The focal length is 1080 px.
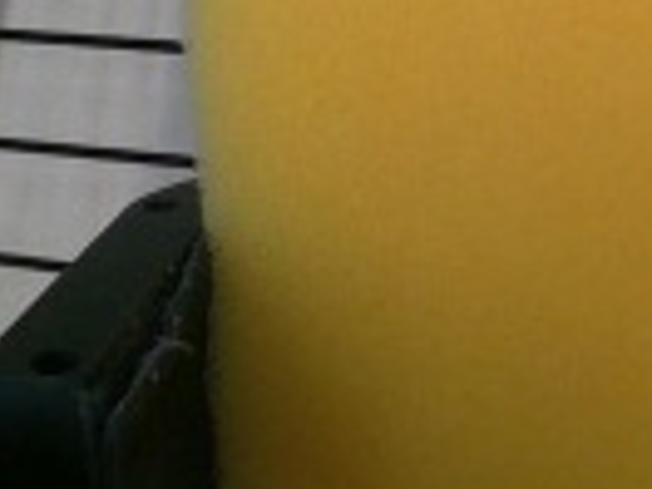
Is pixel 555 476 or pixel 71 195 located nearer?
pixel 555 476

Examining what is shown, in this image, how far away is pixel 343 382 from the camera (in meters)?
0.09

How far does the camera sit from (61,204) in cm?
21.4

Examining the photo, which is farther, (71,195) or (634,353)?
(71,195)

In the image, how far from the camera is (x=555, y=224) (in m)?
0.08

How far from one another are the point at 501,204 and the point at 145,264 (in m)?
0.03

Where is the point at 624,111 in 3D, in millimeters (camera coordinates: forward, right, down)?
(83, 24, -11)

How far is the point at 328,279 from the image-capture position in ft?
0.28

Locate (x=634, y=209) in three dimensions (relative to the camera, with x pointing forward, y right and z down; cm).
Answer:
(8.2, 2.4, -0.3)

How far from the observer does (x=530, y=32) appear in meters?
0.08

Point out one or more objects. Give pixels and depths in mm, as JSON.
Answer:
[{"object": "sponge", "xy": [605, 96], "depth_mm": 83}]

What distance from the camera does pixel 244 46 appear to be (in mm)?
89

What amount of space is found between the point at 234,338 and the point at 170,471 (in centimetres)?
1.3

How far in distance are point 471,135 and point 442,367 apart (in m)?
0.02

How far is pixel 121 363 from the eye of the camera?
2.97 inches

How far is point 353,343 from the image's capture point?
0.283 ft

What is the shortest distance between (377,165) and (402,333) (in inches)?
0.53

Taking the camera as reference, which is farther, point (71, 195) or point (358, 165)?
point (71, 195)
